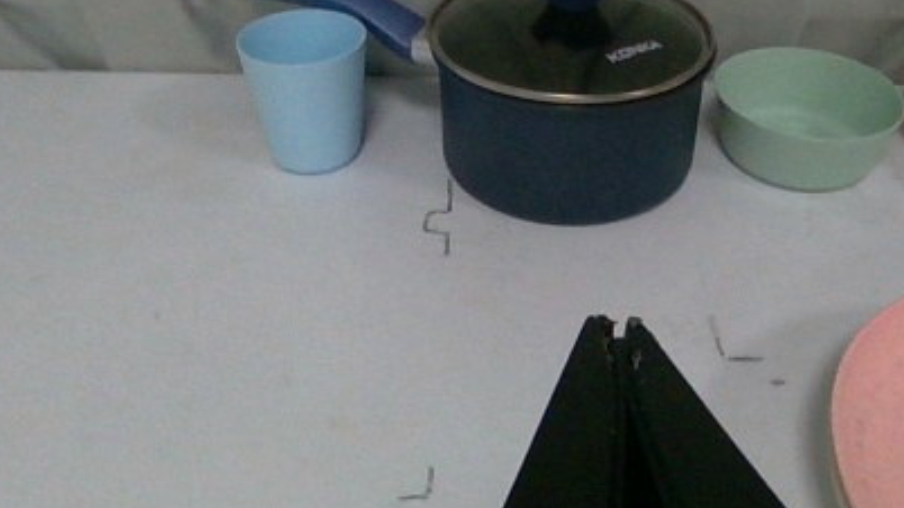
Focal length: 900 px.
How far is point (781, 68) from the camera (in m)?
0.622
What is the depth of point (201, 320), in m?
0.456
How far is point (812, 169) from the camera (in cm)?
54.8
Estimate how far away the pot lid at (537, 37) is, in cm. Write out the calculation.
Real span: about 16.6 cm
Endpoints: (428, 31), (713, 49)
Span in the image = sqrt((713 - 428)^2 + (49 - 31)^2) = 286 px
Distance = focal length * real span / span in the image = 900 * 16.6 / 286 = 52.2 cm
